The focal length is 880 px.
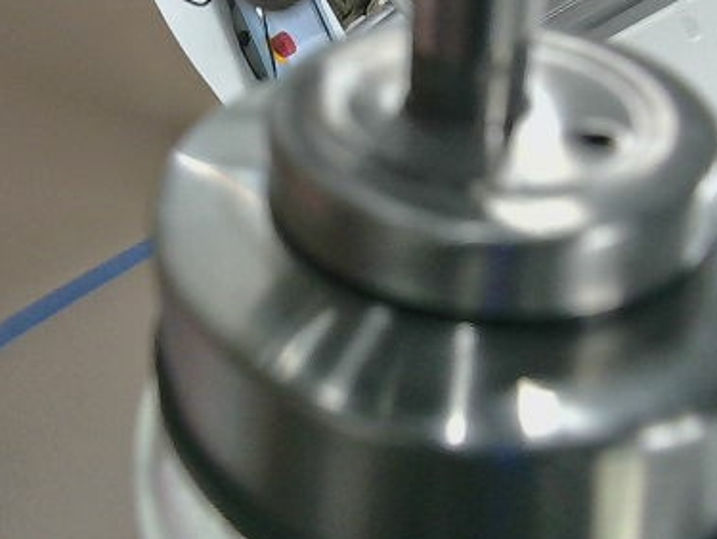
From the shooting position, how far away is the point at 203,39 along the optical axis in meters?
0.92

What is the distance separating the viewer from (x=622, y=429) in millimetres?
113

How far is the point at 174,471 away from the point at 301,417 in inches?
1.39

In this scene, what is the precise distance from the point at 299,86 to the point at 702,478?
8.0 cm

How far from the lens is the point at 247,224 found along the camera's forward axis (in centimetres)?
13.1

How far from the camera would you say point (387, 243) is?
11.6 cm

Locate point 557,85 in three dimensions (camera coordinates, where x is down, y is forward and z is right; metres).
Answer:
(-0.029, 0.139, 0.032)

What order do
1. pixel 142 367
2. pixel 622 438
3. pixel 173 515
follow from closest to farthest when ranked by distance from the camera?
pixel 622 438, pixel 173 515, pixel 142 367

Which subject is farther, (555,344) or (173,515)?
(173,515)

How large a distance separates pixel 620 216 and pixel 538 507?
0.127 ft

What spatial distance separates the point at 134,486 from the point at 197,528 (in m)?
0.29

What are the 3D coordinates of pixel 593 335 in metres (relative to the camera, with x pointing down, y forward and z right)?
(0.009, 0.119, 0.031)

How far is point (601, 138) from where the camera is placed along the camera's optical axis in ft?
0.42

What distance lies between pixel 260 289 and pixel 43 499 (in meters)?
0.30

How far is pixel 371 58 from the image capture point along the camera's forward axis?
0.14 metres

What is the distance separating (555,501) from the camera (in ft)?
0.37

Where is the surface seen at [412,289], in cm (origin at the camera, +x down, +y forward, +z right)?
(0.3, 11.7, 0.7)

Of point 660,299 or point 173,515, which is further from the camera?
point 173,515

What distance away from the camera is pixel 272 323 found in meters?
0.12

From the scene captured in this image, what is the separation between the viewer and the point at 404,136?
12.7cm

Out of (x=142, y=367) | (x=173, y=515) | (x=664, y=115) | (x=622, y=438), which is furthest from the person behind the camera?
(x=142, y=367)

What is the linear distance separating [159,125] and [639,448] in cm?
51.1
